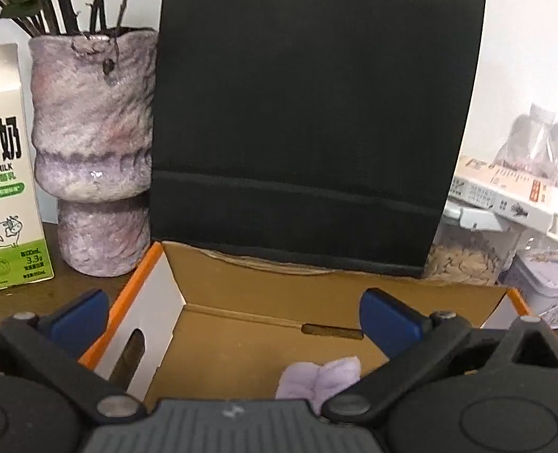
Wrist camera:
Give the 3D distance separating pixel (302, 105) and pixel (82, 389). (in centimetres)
26.7 centimetres
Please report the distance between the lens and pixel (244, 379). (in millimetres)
297 millimetres
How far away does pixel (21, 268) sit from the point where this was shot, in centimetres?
32.9 centimetres
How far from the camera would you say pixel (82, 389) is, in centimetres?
6.2 centimetres
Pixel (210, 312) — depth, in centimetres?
35.3 centimetres
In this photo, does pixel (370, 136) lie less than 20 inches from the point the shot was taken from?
yes
